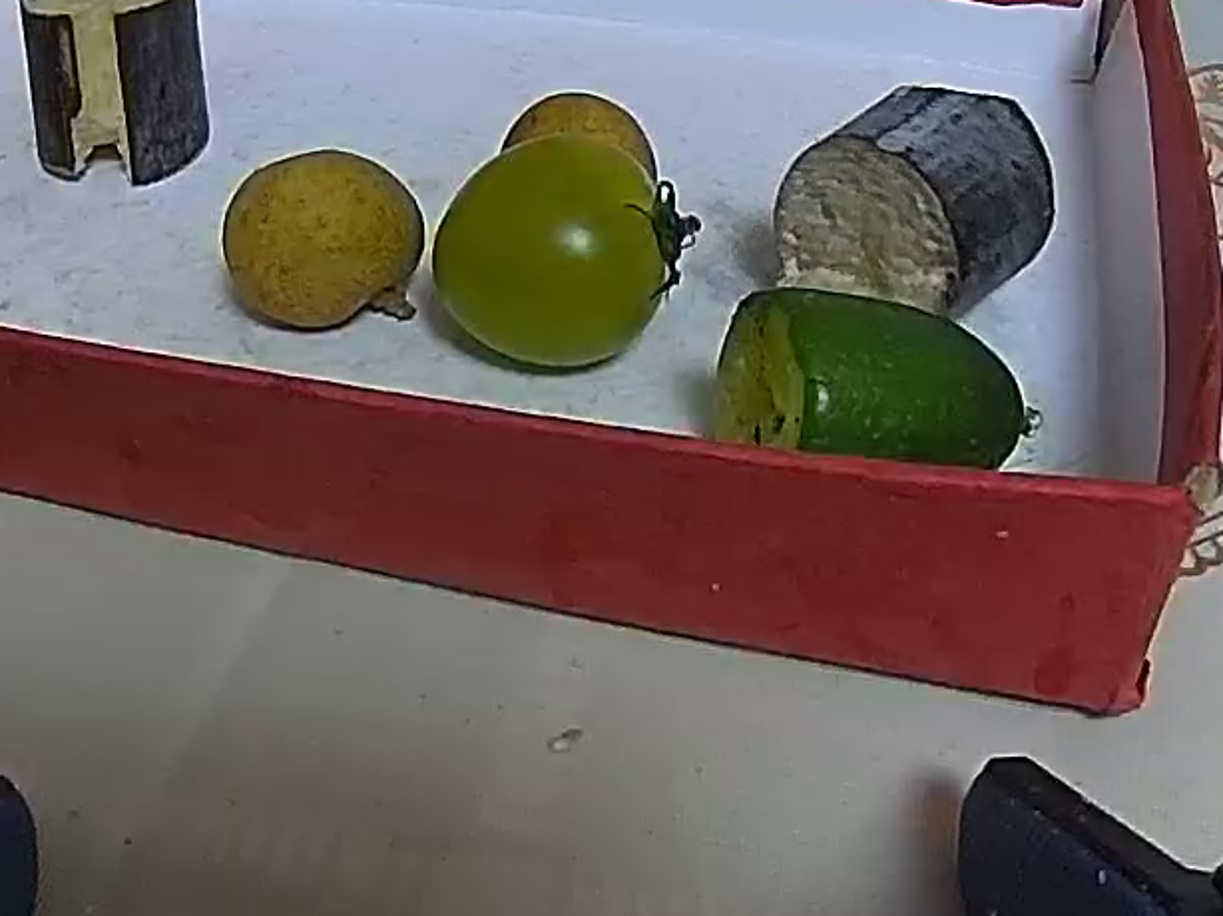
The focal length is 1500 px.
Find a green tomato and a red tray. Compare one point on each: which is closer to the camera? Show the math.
Green tomato: at (552, 247), depth ~ 21.1 cm
Red tray: at (973, 580), depth ~ 16.0 cm
Compare the depths: 16.0 < 21.1
Closer: red tray
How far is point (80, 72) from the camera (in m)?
0.260
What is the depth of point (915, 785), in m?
0.162
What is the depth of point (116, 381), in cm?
17.7
